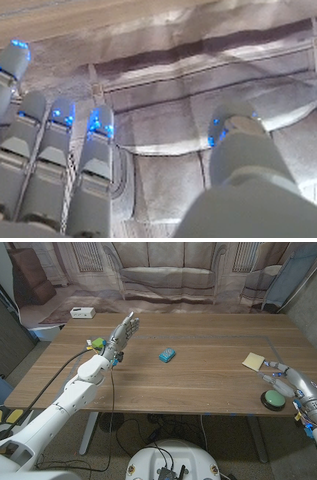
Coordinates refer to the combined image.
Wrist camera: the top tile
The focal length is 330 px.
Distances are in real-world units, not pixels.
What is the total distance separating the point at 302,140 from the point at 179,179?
12.81 inches

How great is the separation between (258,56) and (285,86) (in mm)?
98

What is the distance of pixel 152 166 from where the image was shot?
2.619ft

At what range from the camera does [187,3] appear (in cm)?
82.3

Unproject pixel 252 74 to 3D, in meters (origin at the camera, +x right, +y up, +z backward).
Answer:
(0.212, 0.095, -0.904)

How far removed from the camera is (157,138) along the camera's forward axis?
2.600 ft

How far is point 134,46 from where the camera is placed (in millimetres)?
820

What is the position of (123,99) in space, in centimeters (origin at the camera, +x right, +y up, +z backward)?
(-8.8, 4.0, -78.0)

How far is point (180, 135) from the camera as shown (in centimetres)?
81.0

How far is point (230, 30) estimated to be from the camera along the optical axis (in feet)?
2.91

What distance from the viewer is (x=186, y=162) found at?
0.81 meters

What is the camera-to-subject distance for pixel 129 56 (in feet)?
2.65

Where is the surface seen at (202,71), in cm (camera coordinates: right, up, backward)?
(9.3, 10.1, -85.4)

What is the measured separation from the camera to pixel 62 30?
0.73 meters
